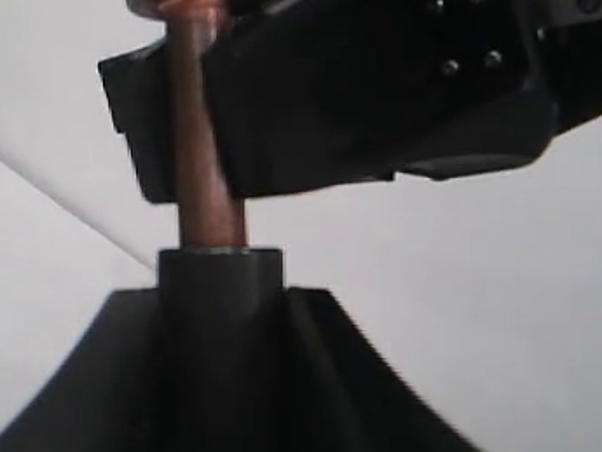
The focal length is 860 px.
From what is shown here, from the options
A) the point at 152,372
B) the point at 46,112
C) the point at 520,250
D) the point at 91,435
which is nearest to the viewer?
the point at 91,435

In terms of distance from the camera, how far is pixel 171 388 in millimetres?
111

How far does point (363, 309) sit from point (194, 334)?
28.56 inches

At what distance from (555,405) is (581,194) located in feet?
0.609

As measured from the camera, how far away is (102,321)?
0.344 feet

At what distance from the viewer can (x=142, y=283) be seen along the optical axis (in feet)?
2.764

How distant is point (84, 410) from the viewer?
8.4 centimetres

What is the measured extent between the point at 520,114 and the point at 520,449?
28.38 inches

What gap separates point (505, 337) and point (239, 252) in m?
0.709

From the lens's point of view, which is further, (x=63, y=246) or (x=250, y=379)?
(x=63, y=246)

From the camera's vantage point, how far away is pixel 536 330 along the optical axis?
0.782 metres

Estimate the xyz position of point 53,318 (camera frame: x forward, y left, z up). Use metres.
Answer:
(0.718, 0.207, -0.078)

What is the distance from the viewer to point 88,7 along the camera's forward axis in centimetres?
82.6

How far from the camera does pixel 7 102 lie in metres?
0.883

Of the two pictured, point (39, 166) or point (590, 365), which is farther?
point (39, 166)

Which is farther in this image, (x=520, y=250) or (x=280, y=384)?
(x=520, y=250)

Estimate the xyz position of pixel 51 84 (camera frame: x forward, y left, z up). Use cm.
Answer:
(86.1, 25.7, 14.4)

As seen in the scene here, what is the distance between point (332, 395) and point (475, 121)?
0.067 meters

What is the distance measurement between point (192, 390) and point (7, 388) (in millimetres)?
556

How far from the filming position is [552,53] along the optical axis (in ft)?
0.489

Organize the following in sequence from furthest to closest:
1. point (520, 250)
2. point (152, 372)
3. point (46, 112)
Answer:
point (46, 112)
point (520, 250)
point (152, 372)

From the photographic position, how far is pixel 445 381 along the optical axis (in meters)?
0.821

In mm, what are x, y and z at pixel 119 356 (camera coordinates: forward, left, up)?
(95, 20, -14)
